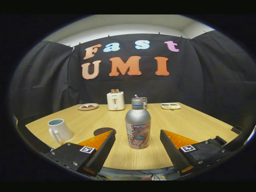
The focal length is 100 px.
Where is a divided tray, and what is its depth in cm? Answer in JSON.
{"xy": [171, 106], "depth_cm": 65.4}
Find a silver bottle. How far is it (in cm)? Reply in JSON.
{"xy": [137, 125], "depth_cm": 17.3}
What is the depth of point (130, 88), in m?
0.961
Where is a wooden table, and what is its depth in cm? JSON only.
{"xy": [189, 122], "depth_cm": 34.8}
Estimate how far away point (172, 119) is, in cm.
40.7
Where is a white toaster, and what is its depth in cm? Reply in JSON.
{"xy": [115, 100], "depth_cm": 60.8}
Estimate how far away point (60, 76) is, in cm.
96.0
